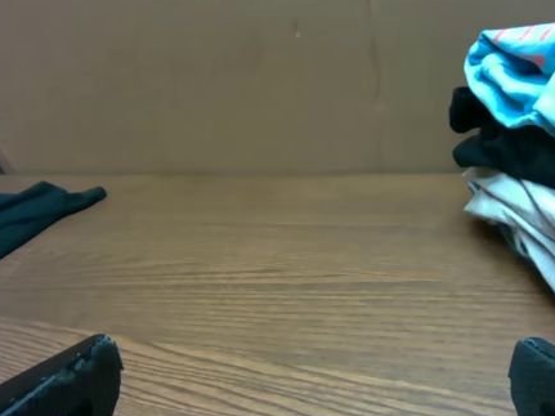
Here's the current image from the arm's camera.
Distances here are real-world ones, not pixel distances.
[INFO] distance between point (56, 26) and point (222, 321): 58cm
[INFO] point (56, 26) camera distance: 69cm
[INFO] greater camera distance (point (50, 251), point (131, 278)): point (50, 251)
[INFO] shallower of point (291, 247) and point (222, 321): point (222, 321)
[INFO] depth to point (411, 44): 51cm
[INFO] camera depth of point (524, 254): 36cm
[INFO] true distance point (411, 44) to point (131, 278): 44cm
